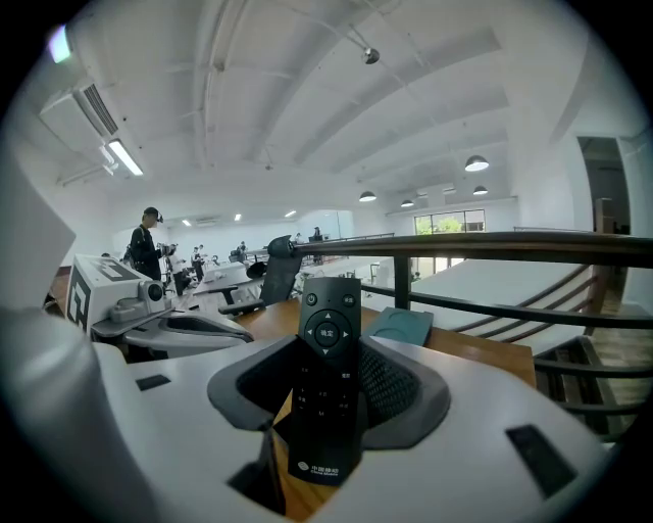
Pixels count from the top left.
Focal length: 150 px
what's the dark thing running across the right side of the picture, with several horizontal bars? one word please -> railing
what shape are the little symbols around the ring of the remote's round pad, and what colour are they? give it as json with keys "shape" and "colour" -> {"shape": "triangle", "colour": "white"}
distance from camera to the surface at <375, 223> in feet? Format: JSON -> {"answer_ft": 18.4}
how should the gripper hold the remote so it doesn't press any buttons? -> grip it by its side edges
